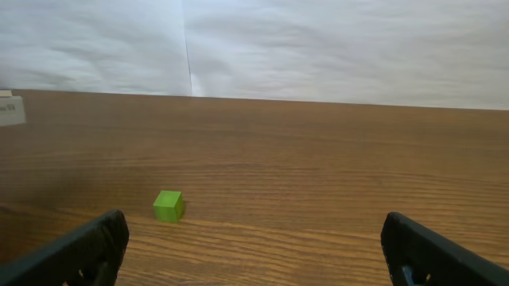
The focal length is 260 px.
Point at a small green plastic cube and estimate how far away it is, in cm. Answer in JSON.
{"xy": [169, 203], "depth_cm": 30.8}
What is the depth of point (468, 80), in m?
0.56
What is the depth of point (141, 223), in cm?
31.5
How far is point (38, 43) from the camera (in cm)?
62.3
